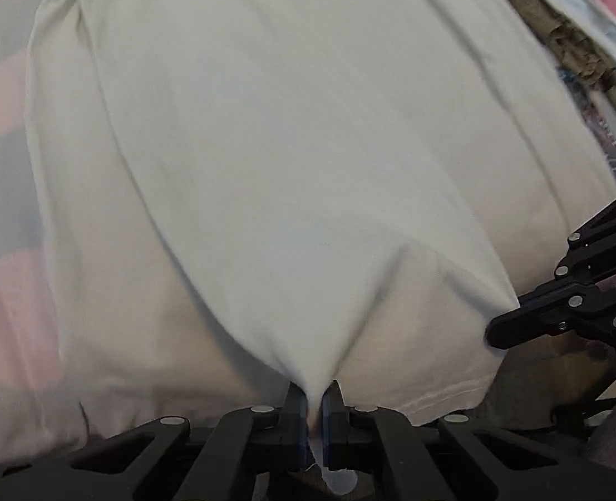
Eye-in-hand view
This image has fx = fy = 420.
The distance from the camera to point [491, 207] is 27.9cm.
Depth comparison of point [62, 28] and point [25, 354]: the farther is point [62, 28].
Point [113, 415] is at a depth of 16.6cm.
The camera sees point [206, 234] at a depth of 19.4cm.
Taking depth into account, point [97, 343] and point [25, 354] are 3.8cm apart.
